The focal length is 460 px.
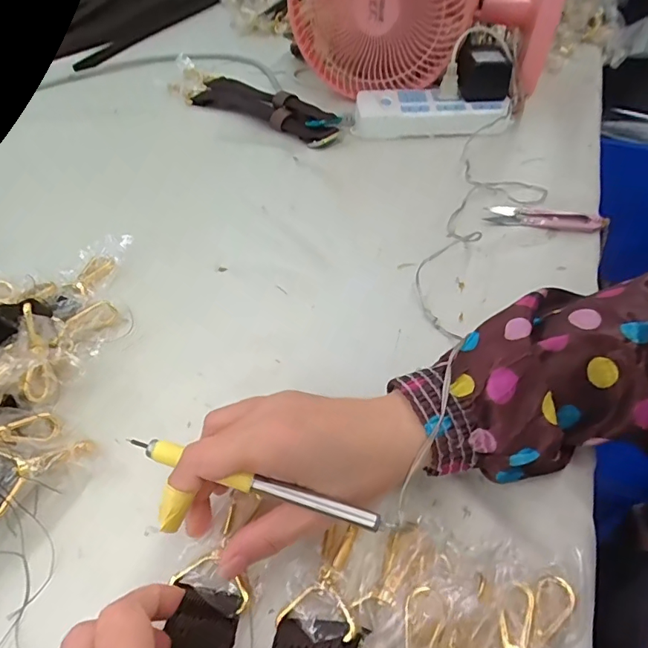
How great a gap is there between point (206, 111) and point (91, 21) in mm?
449

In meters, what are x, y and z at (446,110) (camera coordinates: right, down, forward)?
(0.148, -0.258, 0.558)

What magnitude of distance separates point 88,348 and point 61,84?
1.676ft

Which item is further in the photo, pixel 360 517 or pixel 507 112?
pixel 507 112

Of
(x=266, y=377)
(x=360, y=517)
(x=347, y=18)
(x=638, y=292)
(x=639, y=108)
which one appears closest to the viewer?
(x=360, y=517)

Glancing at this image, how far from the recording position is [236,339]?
364mm

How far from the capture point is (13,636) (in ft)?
0.762

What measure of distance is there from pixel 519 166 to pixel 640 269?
1.174 m

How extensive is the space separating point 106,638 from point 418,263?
32.8 centimetres

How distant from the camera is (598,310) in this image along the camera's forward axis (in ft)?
0.903

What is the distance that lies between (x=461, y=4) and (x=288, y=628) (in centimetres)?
67.2

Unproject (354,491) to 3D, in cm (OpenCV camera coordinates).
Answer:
(1.5, 8.4, 23.1)

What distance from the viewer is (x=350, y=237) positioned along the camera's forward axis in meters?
0.448

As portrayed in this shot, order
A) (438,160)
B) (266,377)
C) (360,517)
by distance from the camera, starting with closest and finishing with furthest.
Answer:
(360,517), (266,377), (438,160)

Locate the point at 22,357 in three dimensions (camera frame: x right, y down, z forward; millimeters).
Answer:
(-191, 21, 293)

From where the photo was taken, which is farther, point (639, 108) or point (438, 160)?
point (639, 108)

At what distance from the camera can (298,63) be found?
706mm

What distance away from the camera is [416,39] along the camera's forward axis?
0.593 meters

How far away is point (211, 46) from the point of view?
0.849 metres

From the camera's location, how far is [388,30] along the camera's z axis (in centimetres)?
59.2

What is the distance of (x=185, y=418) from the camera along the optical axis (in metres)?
0.316

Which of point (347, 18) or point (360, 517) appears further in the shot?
point (347, 18)

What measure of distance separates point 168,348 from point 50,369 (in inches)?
3.13
